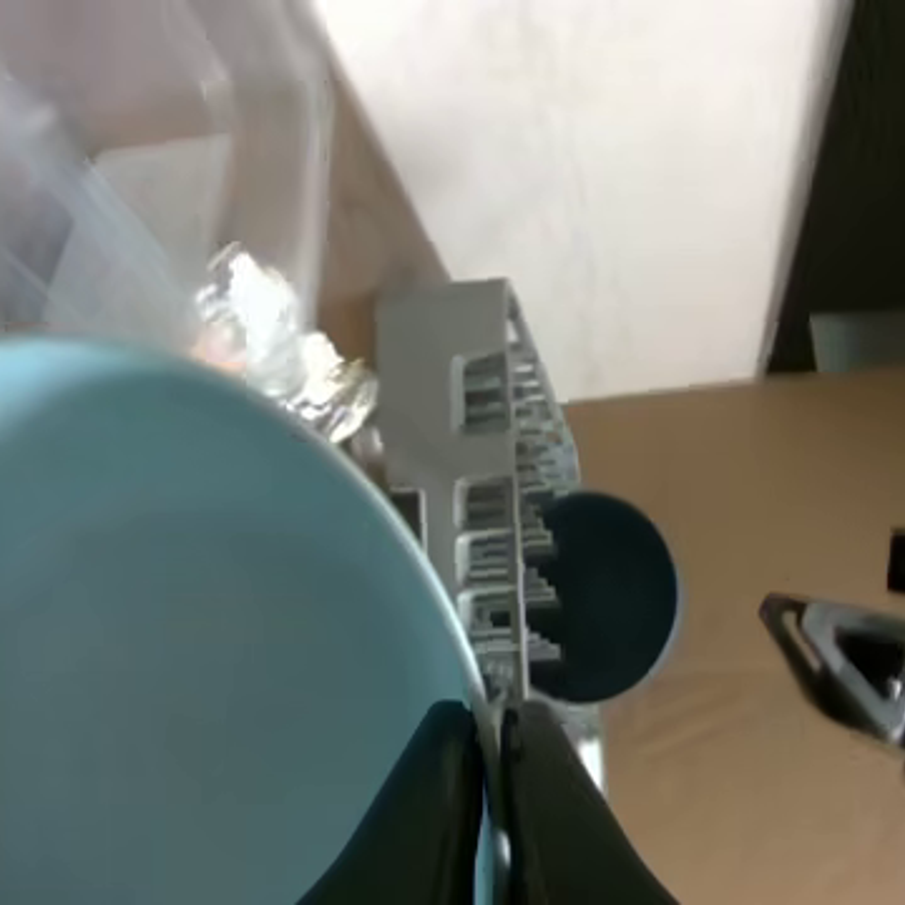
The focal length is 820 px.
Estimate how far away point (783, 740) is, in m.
1.047
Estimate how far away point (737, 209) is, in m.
0.812
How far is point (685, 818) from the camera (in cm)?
104.4
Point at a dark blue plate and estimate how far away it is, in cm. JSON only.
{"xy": [612, 599], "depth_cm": 77.7}
